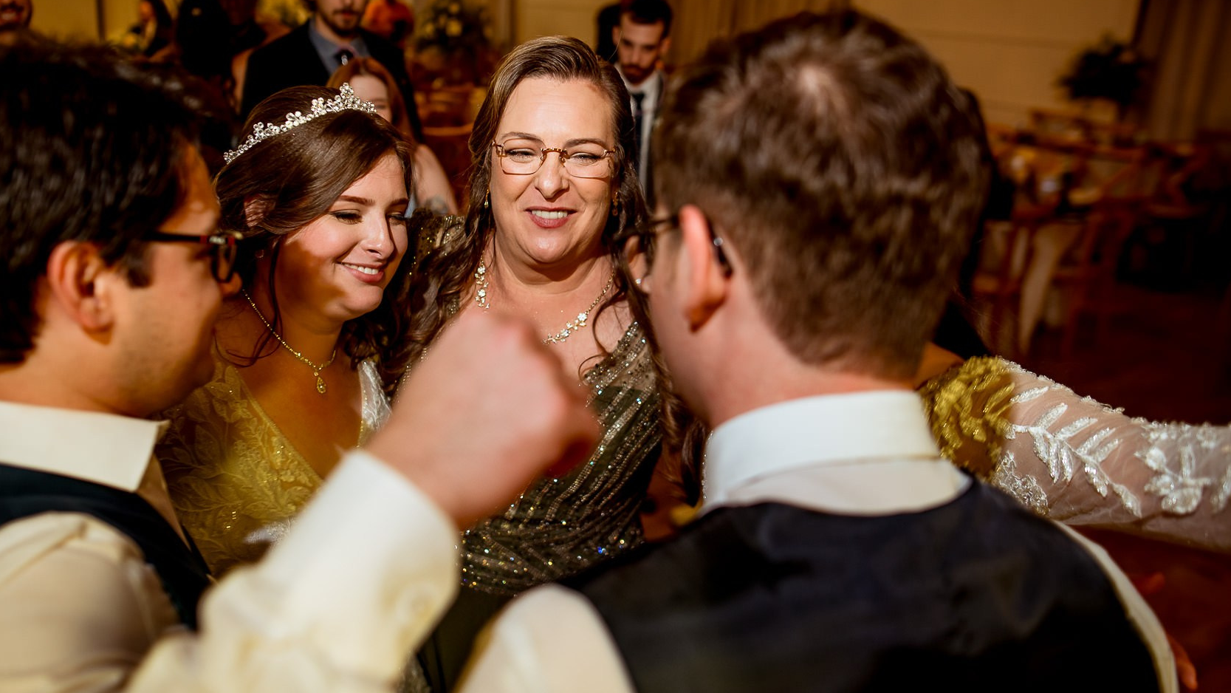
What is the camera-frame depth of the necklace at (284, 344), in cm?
105.0
